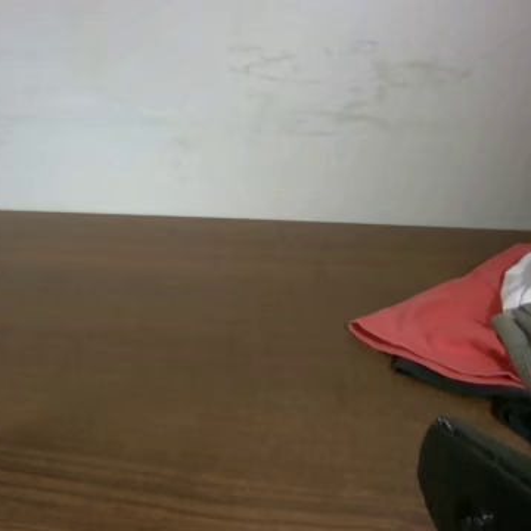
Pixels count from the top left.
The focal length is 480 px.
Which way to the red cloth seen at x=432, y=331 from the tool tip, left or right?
right
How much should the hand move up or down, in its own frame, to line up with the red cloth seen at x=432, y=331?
14.7 centimetres down
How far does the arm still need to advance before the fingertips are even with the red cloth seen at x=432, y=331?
27.1 centimetres
